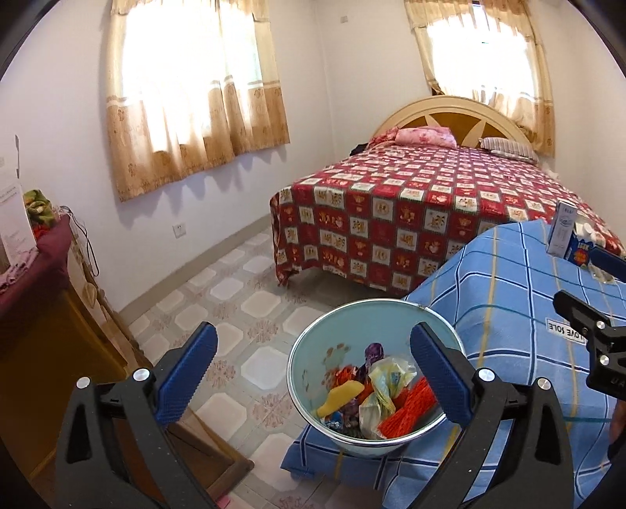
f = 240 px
- which one is more distant point (391,89) or the blue checked cloth at (508,298)
- Point (391,89)
- Distance from the blue checked cloth at (508,298) to the red patterned cover at (411,211)?
- About 53.9 centimeters
- What's the distance from my viewpoint to the pale blue bin at (344,324)?
- About 35.8 centimeters
- the red patterned cover at (411,211) vs point (448,99), which is further away
- Point (448,99)
- which is nearer, point (384,171) or point (270,281)
- Point (384,171)
- Find the real distance, not the image one, between point (374,174) and point (270,281).
- About 84.8 centimeters
